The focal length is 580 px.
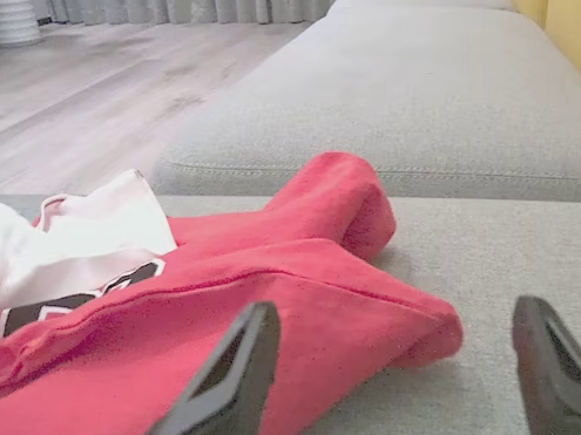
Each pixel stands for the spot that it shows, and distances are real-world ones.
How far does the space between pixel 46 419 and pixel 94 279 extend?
0.288 ft

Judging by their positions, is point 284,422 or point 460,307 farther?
point 460,307

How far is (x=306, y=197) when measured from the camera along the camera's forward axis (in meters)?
0.289

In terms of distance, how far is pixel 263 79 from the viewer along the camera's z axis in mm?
828

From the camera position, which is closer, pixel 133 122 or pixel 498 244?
pixel 498 244

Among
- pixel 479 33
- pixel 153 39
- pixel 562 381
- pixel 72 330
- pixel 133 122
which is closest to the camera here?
pixel 562 381

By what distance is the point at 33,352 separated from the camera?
0.753ft

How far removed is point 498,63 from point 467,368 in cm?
69.7

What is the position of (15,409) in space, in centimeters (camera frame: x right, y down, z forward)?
(-9.2, 6.6, 20.7)

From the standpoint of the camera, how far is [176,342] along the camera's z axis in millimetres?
218

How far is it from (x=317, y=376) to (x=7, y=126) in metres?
2.049

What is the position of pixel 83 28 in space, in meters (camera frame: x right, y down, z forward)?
(-1.194, -1.104, 3.750)

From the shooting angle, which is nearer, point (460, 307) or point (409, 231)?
point (460, 307)

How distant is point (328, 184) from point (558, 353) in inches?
8.30

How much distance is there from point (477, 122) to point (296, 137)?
0.193m

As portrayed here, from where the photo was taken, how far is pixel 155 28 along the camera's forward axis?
3668 millimetres

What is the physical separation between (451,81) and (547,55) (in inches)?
12.40

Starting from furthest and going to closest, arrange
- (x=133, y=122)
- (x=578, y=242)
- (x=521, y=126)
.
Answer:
(x=133, y=122)
(x=521, y=126)
(x=578, y=242)

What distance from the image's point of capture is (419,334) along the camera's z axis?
215 mm

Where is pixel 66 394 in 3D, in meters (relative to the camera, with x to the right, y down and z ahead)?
(-0.078, 0.062, 0.212)

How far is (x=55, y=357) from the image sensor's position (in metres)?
0.233

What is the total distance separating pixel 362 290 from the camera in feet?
0.698

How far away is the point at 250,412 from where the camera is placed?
0.296 ft
